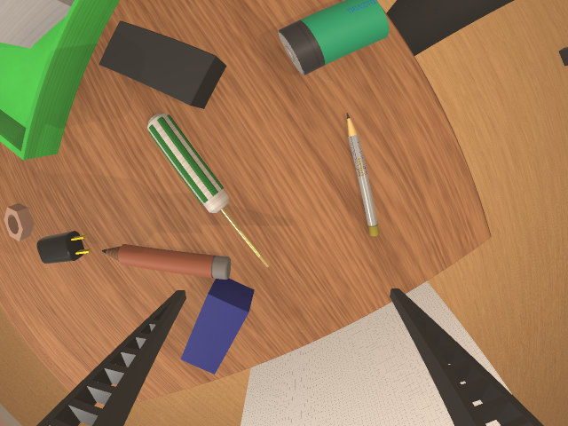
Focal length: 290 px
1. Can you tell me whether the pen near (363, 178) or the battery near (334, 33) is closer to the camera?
The battery.
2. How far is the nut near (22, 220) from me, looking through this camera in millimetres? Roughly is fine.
196 millimeters.
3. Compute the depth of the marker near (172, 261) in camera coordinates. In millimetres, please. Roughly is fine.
195 millimeters.
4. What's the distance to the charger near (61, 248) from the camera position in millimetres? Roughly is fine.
191 millimeters.
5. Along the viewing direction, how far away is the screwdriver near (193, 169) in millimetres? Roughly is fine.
176 millimeters.
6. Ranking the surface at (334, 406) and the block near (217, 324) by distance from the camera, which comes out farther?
The surface at (334, 406).
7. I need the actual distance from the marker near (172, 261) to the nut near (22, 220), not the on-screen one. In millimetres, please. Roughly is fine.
177 millimeters.
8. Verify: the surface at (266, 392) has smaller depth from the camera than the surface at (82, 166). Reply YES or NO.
NO.
